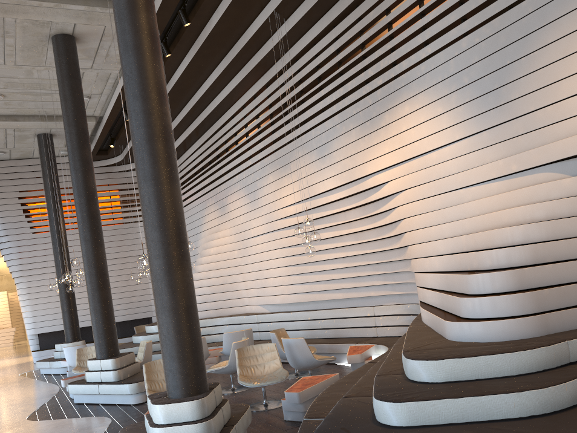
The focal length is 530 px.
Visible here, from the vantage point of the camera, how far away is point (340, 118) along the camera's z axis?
8.17m

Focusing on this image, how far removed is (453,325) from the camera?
435cm

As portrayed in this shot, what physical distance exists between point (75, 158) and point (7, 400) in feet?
16.2

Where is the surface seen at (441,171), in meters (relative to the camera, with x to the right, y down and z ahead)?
(1.81, -0.52, 6.44)

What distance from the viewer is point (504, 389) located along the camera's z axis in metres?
3.34

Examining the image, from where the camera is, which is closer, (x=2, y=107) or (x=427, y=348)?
(x=427, y=348)

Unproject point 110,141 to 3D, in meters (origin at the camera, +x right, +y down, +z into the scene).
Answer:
(-4.81, -2.01, 14.63)

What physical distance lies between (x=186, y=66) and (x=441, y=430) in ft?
28.4

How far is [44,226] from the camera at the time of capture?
17324 millimetres

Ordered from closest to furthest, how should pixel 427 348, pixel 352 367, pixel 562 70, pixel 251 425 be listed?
pixel 427 348
pixel 562 70
pixel 251 425
pixel 352 367

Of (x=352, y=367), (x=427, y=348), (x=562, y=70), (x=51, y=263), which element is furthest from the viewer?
(x=51, y=263)

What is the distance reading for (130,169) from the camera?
16.9 meters

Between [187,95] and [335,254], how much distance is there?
16.9 feet

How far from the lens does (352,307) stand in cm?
925

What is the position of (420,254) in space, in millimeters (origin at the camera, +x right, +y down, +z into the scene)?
(1643, 484, 6690)

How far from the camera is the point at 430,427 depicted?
3.32 m

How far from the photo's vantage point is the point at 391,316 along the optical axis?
871 centimetres

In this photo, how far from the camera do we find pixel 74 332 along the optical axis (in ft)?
42.8

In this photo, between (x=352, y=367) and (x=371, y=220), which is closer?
(x=352, y=367)

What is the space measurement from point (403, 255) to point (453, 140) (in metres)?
2.06

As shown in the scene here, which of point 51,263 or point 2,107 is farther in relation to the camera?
point 51,263

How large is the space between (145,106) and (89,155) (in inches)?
178

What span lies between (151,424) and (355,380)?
2.39 metres
